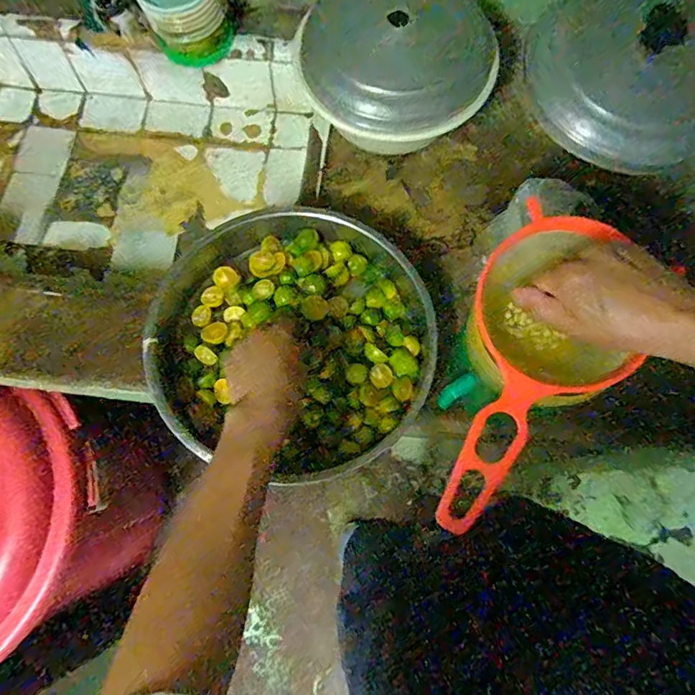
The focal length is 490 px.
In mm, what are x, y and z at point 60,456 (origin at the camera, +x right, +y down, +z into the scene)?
(-485, 185, 828)

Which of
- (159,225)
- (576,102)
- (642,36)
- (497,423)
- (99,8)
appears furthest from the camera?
(159,225)

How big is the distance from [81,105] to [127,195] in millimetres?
197

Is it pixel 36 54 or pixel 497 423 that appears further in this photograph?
pixel 36 54

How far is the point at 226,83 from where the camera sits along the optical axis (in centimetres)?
82.8

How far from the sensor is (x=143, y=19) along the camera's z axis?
0.67 meters

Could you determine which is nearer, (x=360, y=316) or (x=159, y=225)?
(x=360, y=316)

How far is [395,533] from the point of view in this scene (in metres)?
0.42

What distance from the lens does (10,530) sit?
0.78 m

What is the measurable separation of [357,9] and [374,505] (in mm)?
571

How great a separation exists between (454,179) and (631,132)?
8.18 inches

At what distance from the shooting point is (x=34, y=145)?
831 mm

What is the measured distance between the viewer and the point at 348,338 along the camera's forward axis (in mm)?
590

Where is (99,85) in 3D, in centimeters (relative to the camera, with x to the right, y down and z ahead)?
(-42.1, -44.4, 83.1)

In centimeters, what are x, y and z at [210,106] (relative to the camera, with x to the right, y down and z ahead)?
(-23.7, -41.7, 84.9)

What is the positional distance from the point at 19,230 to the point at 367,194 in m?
0.56

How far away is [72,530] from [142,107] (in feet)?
2.37

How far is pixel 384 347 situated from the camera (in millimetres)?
600

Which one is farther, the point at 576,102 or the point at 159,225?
the point at 159,225

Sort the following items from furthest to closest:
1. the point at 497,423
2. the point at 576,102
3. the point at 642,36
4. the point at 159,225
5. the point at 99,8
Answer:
1. the point at 159,225
2. the point at 99,8
3. the point at 576,102
4. the point at 642,36
5. the point at 497,423

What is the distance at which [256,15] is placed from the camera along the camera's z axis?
74.0 cm

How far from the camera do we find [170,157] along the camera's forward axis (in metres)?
0.83

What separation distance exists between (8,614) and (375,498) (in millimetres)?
663
